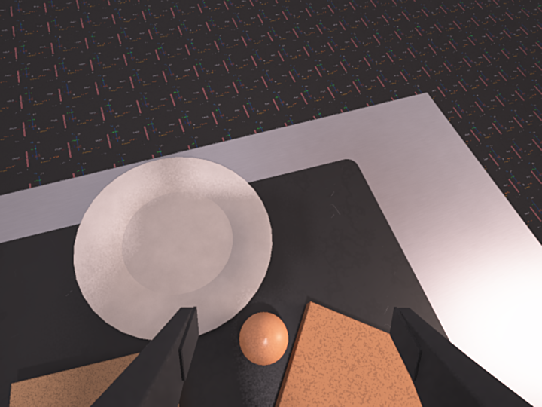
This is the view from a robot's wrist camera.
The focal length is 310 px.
**Question:** Camera distance of pixel <451, 103>, in millimetres? A rough figure will do.
**Answer:** 1938 mm.

**Question:** From the camera's point of view, is the plate at <172, 246> or the ball at <263, 338> farther away?
**Answer:** The plate lies farther out.

**Question:** depth from camera for pixel <123, 150>
Measure in millimetres. A rough figure will do.
**Answer:** Its depth is about 1516 mm.

**Question:** The box at <344, 365> — depth, in millimetres? A rough figure will do.
**Answer:** I'd say 370 mm.

**Question:** Estimate the camera's range to pixel <473, 299>. Measure in millimetres. A rough figure will do.
**Answer:** Depth: 450 mm.

**Question:** am i right that pixel <57, 215> is further from camera than pixel <103, 19>
True or false?
**Answer:** False.

